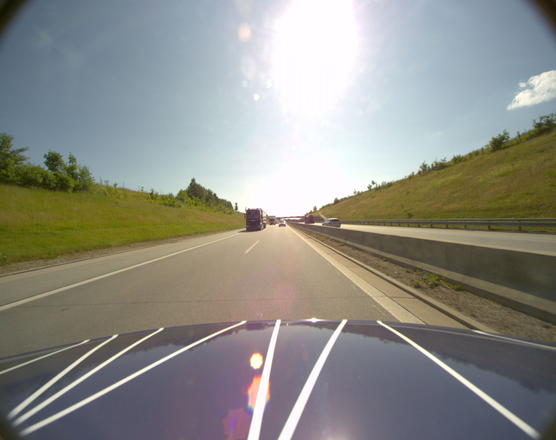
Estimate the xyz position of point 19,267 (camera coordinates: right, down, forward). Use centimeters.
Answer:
(-1076, 186, 809)

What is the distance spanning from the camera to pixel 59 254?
974 cm

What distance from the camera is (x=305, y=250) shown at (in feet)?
34.3

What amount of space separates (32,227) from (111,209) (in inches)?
367

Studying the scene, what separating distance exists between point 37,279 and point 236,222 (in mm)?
51207

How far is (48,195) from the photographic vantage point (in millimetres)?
16207

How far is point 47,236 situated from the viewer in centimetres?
1103

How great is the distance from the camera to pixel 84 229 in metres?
13.6

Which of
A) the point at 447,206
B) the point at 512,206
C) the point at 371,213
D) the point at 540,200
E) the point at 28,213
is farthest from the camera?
the point at 371,213

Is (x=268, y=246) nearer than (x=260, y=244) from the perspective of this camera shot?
Yes

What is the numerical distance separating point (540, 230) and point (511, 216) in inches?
173

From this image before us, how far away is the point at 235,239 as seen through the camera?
18.7 metres

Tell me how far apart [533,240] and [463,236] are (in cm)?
331

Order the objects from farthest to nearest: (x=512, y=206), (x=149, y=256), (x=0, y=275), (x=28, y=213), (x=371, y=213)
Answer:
1. (x=371, y=213)
2. (x=512, y=206)
3. (x=28, y=213)
4. (x=149, y=256)
5. (x=0, y=275)

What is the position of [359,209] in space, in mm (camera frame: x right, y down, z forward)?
(25260, -4066, 61323)

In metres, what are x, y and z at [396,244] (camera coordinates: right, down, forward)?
(3.71, 0.71, 6.19)

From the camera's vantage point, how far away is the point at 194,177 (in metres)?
79.8

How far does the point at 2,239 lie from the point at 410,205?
45289 millimetres

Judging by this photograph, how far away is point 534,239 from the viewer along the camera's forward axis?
10551 mm

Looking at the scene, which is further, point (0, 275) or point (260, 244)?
point (260, 244)

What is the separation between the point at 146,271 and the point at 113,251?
7797 mm

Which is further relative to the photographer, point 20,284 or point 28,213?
point 28,213

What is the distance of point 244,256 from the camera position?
931 cm
